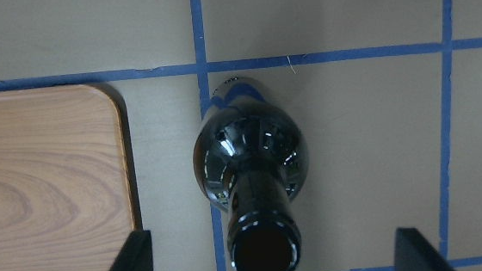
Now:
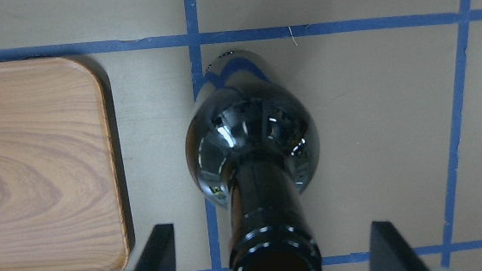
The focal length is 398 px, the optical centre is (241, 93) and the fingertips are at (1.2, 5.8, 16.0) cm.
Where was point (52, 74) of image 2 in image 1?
[74, 99]
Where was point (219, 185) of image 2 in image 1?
[223, 191]
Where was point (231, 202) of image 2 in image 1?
[231, 203]
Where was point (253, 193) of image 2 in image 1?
[248, 188]
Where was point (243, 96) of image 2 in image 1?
[243, 114]
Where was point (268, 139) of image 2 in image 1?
[264, 149]
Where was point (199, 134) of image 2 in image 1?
[204, 148]
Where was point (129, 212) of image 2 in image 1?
[141, 228]
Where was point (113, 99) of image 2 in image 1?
[128, 122]
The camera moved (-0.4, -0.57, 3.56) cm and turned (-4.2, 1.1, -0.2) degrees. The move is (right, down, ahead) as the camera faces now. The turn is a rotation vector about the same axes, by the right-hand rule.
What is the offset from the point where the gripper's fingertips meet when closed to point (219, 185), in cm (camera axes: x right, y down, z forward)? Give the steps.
Match in image 1: (223, 191)
Lens distortion: small
With the camera's turn undone = (223, 191) rotated by (4.2, -1.1, 0.2) degrees = (215, 161)
Disparity in y = 161 - 185 = -24 px
Pixels from centre = 161 - 93 = 68 px
Depth = (focal length * move down - pixels from centre * move ahead) / disparity = (398 * (-0.57) - 68 * 3.56) / (-24) = (-226.86 - 242.08) / (-24) = -468.94 / (-24) = 19.5 cm
Right of the camera = (x - centre x) * depth / focal length = (219 - 241) * 19.5 / 398 = -1.1 cm
Down from the camera = (y - centre y) * depth / focal length = (185 - 93) * 19.5 / 398 = 4.5 cm
From the fingertips = (right, down, depth) - fingertips = (-1.1, 4.5, 19.5) - (1.2, 5.8, 16.0) = (-2.3, -1.3, 3.5) cm
Would the fingertips close on that exact spot? no
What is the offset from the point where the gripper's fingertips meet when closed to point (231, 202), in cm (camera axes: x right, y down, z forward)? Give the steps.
Match in image 1: (231, 203)
Lens distortion: small
With the camera's turn undone = (231, 203) rotated by (4.2, -1.1, 0.2) degrees = (223, 172)
Disparity in y = 172 - 202 = -30 px
Pixels from centre = 172 - 93 = 79 px
Depth = (focal length * move down - pixels from centre * move ahead) / disparity = (398 * (-0.57) - 79 * 3.56) / (-30) = (-226.86 - 281.24) / (-30) = -508.1 / (-30) = 16.9 cm
Right of the camera = (x - centre x) * depth / focal length = (231 - 241) * 16.9 / 398 = -0.4 cm
Down from the camera = (y - centre y) * depth / focal length = (202 - 93) * 16.9 / 398 = 4.6 cm
From the fingertips = (right, down, depth) - fingertips = (-0.4, 4.6, 16.9) - (1.2, 5.8, 16.0) = (-1.6, -1.2, 0.9) cm
Would the fingertips close on that exact spot? maybe
